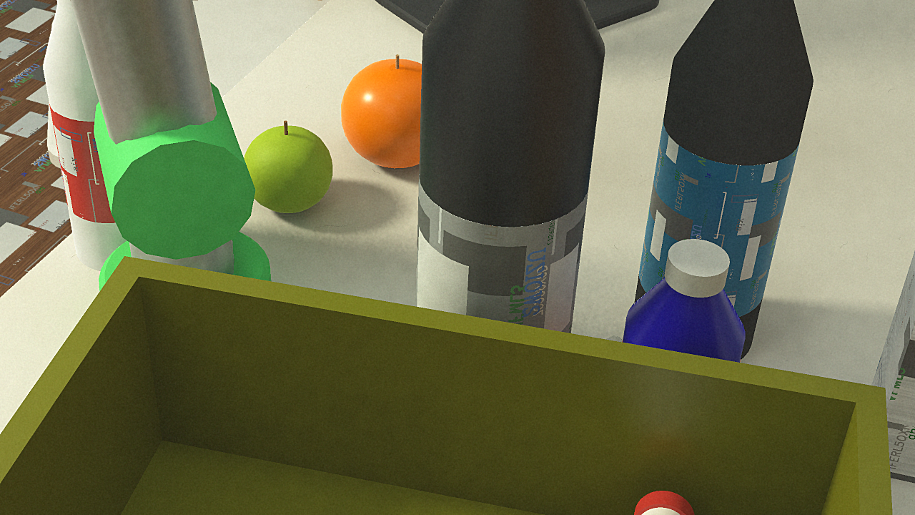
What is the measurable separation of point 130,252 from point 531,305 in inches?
10.83

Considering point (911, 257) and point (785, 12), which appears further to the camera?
point (911, 257)

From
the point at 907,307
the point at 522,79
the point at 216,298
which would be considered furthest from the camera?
the point at 907,307

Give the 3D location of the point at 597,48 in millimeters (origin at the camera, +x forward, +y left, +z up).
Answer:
(615, -66, 99)

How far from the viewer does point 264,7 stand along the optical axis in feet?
6.646

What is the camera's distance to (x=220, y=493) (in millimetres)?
697

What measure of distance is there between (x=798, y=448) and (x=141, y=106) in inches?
14.87

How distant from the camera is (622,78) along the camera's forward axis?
42.09 inches

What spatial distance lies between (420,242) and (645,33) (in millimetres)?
517

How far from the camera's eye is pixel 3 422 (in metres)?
0.737

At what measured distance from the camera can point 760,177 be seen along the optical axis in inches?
27.87

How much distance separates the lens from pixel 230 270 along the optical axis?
78.9cm

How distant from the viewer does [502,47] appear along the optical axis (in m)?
0.590

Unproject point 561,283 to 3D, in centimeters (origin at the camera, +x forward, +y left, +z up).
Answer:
(68.0, -5.4, -1.4)

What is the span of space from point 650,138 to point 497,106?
0.420 m

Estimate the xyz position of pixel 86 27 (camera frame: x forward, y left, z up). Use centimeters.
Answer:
(66.7, 19.0, 11.8)

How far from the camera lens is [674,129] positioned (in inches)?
28.14

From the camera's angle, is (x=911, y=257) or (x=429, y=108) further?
(x=911, y=257)

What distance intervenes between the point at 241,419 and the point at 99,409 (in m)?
0.091

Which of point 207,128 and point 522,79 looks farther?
point 207,128

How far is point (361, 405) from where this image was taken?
2.215 ft

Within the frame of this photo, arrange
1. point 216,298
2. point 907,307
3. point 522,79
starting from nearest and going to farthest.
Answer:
point 522,79, point 216,298, point 907,307

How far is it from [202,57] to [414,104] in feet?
0.741
